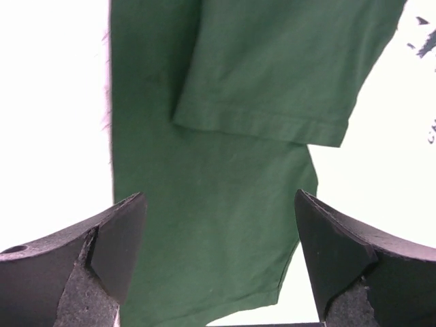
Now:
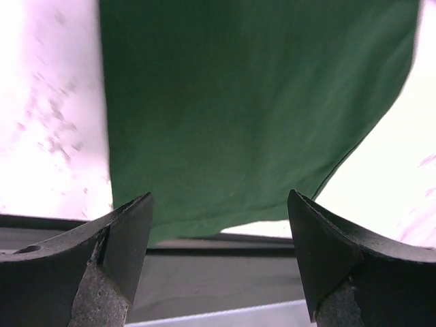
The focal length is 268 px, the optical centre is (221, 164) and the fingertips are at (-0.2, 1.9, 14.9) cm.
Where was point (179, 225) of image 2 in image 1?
[171, 322]
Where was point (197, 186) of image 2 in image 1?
[182, 287]
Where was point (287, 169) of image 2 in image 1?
[252, 263]
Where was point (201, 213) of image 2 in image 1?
[189, 310]
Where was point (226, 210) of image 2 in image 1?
[209, 305]
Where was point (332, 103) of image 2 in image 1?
[271, 211]
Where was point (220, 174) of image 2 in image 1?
[199, 275]
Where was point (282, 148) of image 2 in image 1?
[243, 249]
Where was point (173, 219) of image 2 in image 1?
[166, 318]
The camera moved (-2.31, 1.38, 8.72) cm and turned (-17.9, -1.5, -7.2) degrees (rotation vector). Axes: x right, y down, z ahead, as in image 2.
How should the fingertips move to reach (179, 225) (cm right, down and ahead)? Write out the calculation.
Match in image 1: (171, 322)
Lens distortion: small
With the camera's turn undone = (171, 322) rotated by (17.9, 1.5, 7.2) degrees = (171, 218)
Parallax in x = 171 - 179 = -8 px, too small to triangulate
Depth ~ 22.2 cm
Right of the camera = (x - centre x) * depth / focal length = (179 - 221) * 22.2 / 268 = -3.5 cm
Down from the camera = (y - centre y) * depth / focal length = (225 - 164) * 22.2 / 268 = 5.1 cm
From the fingertips = (right, down, depth) - fingertips = (-3.5, 5.1, 22.2) - (-0.2, 1.9, 14.9) = (-3.3, 3.2, 7.3) cm
Between the fingers? no
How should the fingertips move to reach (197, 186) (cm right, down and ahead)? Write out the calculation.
Match in image 1: (182, 287)
Lens distortion: small
With the camera's turn undone = (182, 287) rotated by (17.9, 1.5, 7.2) degrees = (183, 191)
Parallax in x = 183 - 197 = -14 px
Pixels from centre = 183 - 221 = -38 px
Depth = (focal length * move right - pixels from centre * move ahead) / parallax = (268 * (-2.31) - (-38) * 8.72) / (-14) = (-619.08 - (-331.36)) / (-14) = -287.72 / (-14) = 20.6 cm
Right of the camera = (x - centre x) * depth / focal length = (197 - 221) * 20.6 / 268 = -1.8 cm
Down from the camera = (y - centre y) * depth / focal length = (186 - 164) * 20.6 / 268 = 1.7 cm
From the fingertips = (right, down, depth) - fingertips = (-1.8, 1.7, 20.6) - (-0.2, 1.9, 14.9) = (-1.6, -0.2, 5.7) cm
Between the fingers? no
